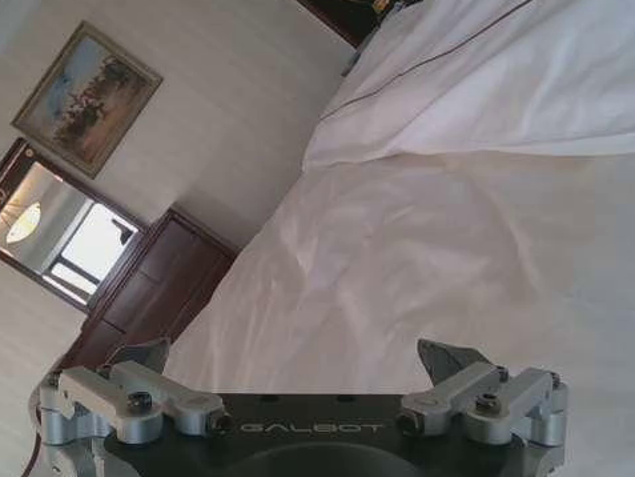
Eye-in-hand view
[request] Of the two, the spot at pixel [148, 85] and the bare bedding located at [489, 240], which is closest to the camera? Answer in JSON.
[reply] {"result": "bare bedding located at [489, 240]"}
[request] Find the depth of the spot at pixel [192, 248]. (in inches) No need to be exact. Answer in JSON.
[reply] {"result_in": 117}
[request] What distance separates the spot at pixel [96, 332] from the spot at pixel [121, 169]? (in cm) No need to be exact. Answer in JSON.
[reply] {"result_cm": 104}
